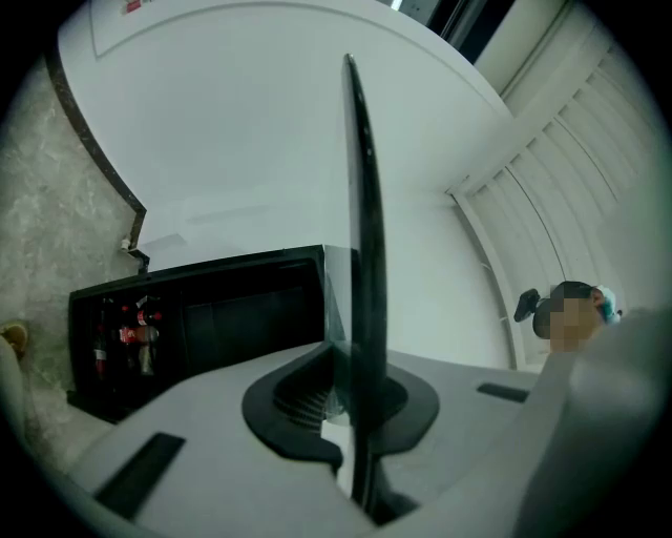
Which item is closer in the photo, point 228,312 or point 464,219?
point 228,312

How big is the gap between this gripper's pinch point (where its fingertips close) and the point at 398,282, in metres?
0.950

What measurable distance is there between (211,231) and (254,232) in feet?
0.811

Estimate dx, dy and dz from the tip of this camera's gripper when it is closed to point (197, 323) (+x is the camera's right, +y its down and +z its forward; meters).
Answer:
(-0.581, 0.180, 0.405)

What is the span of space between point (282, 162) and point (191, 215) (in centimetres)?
59.6

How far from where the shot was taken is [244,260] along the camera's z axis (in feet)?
1.204

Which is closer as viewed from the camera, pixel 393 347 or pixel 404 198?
pixel 393 347

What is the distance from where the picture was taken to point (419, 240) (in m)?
1.138

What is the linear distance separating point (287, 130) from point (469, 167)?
1.527 meters

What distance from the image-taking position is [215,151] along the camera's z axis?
0.542 m

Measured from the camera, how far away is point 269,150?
649mm

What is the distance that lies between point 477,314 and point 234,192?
198.3 centimetres

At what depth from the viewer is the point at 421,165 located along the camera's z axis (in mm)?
977

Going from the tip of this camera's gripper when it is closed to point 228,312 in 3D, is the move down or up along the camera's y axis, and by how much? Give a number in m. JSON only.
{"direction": "down", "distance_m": 0.134}

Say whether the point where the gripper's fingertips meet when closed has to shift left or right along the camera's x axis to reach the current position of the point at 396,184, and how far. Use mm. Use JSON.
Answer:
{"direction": "right", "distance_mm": 470}

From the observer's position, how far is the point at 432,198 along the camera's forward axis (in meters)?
1.301

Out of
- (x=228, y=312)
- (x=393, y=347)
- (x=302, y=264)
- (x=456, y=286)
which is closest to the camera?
(x=302, y=264)

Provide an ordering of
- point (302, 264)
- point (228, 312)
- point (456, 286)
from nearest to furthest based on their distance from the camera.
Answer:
point (302, 264)
point (228, 312)
point (456, 286)

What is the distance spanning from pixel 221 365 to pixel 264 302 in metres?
0.323

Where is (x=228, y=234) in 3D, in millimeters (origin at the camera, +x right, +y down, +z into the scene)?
(-570, -170, 739)

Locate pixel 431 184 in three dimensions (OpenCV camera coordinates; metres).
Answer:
(0.851, -0.742, 1.207)

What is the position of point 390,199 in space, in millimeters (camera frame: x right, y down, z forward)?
(424, -534, 1158)

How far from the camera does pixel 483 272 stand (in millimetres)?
1232

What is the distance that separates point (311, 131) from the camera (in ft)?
2.046

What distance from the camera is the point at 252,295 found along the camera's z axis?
60.5 cm

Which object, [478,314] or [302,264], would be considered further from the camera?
[478,314]

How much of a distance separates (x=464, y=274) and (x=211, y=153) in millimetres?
1909
